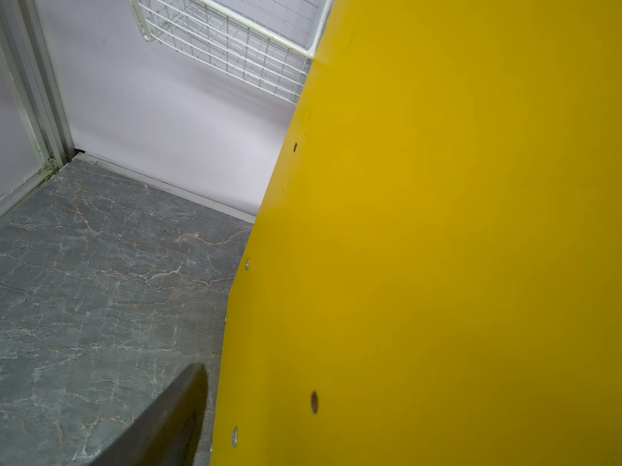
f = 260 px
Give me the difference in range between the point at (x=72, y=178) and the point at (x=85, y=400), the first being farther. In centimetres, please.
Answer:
12.1 cm
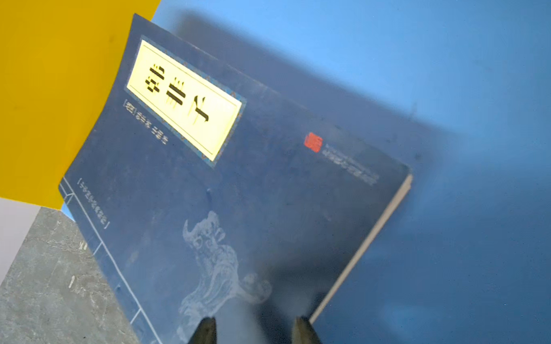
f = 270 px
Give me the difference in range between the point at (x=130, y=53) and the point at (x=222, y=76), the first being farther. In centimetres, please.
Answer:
3.8 cm
